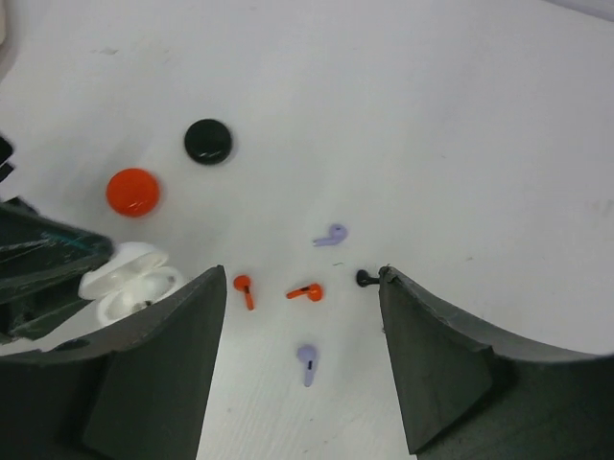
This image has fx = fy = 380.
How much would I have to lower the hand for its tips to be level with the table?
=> The tips are 19.9 cm up.
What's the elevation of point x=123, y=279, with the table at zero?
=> It's 14.8 cm up.
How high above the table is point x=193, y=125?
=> It's 1.7 cm up.
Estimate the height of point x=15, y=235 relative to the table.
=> Its height is 15.6 cm.
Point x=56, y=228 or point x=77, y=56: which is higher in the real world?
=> Point x=56, y=228 is higher.
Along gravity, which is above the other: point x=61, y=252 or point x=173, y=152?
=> It's point x=61, y=252.
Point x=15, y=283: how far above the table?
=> It's 16.8 cm up.
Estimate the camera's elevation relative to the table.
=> The camera is at 34.8 cm.
